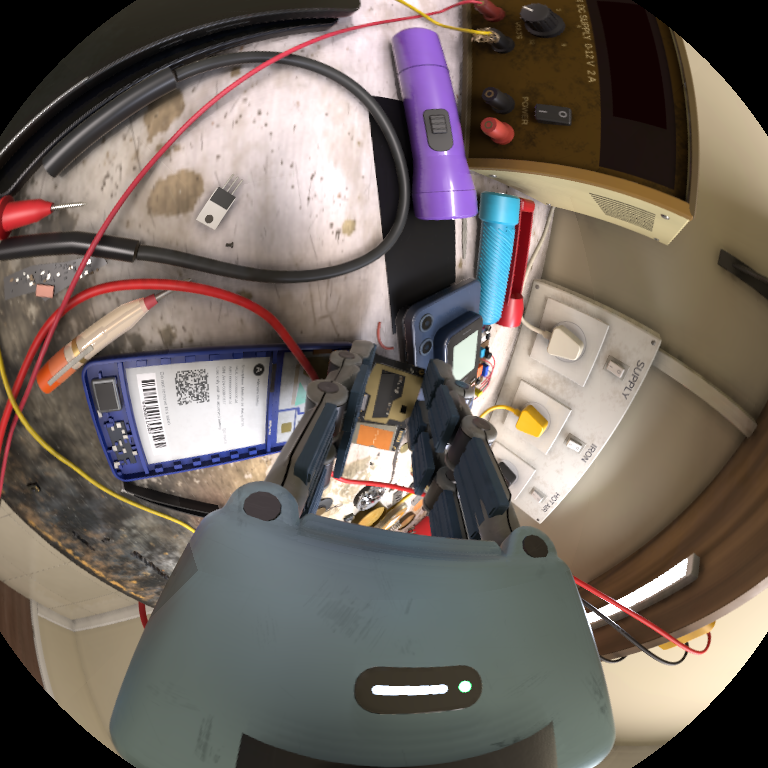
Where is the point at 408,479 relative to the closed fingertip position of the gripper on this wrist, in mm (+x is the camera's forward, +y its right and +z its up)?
(183, 26, -110)

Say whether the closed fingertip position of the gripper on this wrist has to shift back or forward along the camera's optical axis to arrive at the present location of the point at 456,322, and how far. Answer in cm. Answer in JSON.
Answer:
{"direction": "forward", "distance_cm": 3.9}

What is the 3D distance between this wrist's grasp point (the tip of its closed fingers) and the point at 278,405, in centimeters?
6.6

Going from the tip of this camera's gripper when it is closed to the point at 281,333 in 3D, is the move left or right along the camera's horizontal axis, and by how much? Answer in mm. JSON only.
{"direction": "left", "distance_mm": 54}

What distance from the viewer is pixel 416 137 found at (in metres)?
0.101

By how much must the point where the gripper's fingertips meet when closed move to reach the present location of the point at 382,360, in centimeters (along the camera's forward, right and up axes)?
(1.2, -0.6, 2.4)

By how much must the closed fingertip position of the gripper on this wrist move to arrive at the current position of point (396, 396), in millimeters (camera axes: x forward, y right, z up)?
(21, 3, 3)

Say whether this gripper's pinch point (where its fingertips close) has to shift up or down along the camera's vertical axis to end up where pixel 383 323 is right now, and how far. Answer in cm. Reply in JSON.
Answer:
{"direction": "up", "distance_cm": 5.0}

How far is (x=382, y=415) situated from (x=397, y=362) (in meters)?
0.037

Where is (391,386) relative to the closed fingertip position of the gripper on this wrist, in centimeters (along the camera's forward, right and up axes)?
(1.7, 0.0, 0.9)

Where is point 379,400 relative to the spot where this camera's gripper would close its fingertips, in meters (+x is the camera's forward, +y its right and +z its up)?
(0.022, -0.007, 0.000)

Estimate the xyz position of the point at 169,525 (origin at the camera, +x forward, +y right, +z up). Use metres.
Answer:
(0.133, -0.150, -0.099)

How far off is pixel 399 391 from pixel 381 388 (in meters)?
0.011

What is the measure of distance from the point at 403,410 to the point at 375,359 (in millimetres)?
38

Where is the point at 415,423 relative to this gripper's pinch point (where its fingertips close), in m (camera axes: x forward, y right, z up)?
(0.009, 0.014, -0.013)

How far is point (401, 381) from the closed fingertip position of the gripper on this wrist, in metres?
0.021

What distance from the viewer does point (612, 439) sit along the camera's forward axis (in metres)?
0.285

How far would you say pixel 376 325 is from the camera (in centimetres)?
17.4

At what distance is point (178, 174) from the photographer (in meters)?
0.064

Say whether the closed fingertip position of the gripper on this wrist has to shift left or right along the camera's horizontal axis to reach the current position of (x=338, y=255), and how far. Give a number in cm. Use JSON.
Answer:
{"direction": "left", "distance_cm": 2.8}
